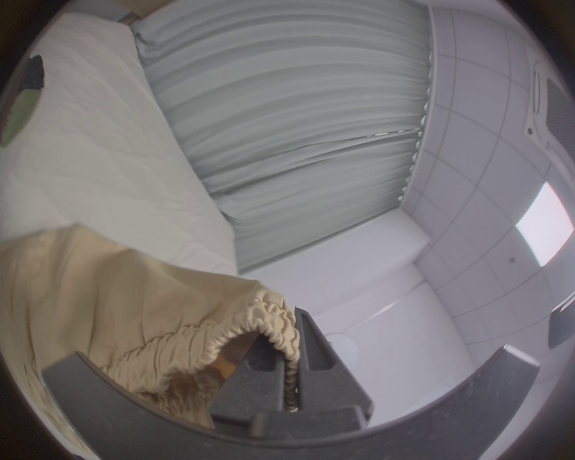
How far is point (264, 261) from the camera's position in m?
2.086

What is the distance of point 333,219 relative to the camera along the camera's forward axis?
1947 millimetres

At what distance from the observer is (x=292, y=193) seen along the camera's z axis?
1495mm

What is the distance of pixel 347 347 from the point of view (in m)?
1.854

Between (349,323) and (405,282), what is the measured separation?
1.184 meters

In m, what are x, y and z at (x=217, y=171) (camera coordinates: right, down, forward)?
(-0.569, -0.487, 1.160)

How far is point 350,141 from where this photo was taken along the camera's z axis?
123.6 cm

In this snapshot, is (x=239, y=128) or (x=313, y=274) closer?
(x=239, y=128)

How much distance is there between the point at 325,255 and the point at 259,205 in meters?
1.147

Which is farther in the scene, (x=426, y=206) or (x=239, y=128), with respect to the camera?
(x=426, y=206)

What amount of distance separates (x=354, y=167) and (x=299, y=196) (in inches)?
26.15

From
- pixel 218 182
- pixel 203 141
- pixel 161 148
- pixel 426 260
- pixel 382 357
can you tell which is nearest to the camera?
pixel 161 148

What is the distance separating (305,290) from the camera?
187.8cm

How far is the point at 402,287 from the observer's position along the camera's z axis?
82.98 inches

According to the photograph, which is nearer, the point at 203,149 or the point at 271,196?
the point at 203,149

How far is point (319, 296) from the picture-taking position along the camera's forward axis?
1.810m

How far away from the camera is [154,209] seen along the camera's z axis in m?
0.496

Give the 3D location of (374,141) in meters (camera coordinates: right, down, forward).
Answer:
(0.881, -0.904, 1.314)

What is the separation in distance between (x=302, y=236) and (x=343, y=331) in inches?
60.69

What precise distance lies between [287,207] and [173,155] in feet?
3.628

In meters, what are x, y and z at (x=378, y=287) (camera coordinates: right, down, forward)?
(1.470, 0.912, 2.184)

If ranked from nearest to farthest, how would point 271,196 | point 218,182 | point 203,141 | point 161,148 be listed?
point 161,148
point 203,141
point 218,182
point 271,196

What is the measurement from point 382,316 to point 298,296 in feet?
4.592
